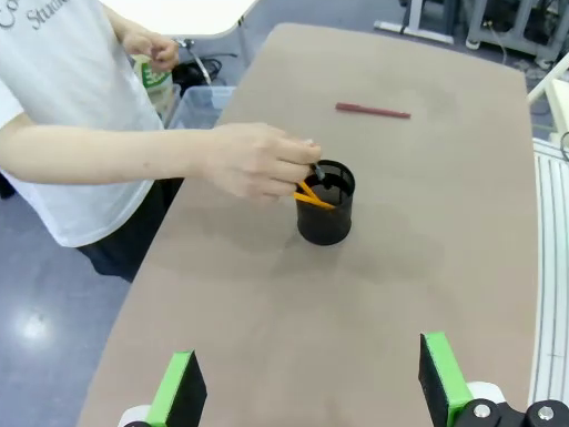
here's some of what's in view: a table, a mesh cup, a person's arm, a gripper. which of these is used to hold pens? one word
cup

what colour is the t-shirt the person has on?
white

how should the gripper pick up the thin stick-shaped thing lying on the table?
close the jaws gently across its middle, with one on each long side.

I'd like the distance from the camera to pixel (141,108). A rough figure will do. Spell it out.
seventy-three centimetres

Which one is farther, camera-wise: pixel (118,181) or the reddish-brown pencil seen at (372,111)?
the reddish-brown pencil seen at (372,111)

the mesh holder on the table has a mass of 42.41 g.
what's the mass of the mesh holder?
42.41 g

